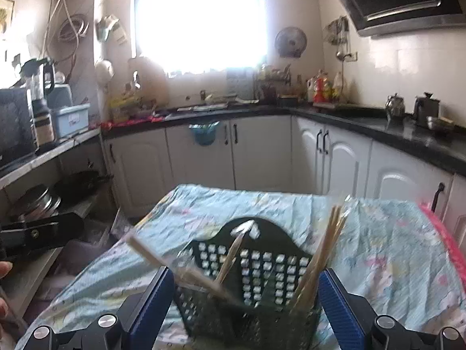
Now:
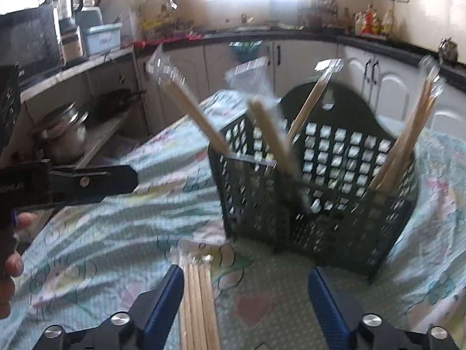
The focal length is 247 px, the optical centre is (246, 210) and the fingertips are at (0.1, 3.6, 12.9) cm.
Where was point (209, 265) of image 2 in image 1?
out of view
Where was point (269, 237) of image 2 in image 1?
[220, 337]
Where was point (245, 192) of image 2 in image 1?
[196, 307]
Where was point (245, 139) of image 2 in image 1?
[195, 260]
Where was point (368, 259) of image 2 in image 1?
[299, 348]
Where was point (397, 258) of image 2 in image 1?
[328, 341]
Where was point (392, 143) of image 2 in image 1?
[309, 259]
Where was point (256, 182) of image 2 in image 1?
[203, 303]
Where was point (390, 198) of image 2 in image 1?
[303, 313]
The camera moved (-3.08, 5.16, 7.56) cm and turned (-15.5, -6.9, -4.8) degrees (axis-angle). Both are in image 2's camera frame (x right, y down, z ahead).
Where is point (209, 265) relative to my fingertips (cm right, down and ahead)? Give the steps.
In image 1: out of view, so can't triangulate
Depth: about 24.8 cm
Right of the camera: about -3.8 cm
Down from the camera: about 5.8 cm
Offset = (right, down, depth) - fingertips = (-3.8, 5.8, 24.8) - (0.1, 3.6, 12.9) = (-3.9, 2.2, 11.9) cm
Between the fingers? no
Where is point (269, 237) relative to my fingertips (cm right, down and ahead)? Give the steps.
In image 1: (220, 337)
Lens distortion: too large to triangulate
Depth: about 25.5 cm
Right of the camera = (x - centre x) * depth / focal length = (269 - 246) * 25.5 / 247 = 2.4 cm
Down from the camera = (y - centre y) * depth / focal length = (237 - 210) * 25.5 / 247 = 2.8 cm
Offset = (right, down, depth) - fingertips = (2.4, 2.8, 25.5) - (0.1, 3.6, 12.9) = (2.3, -0.8, 12.6) cm
Between the fingers? no
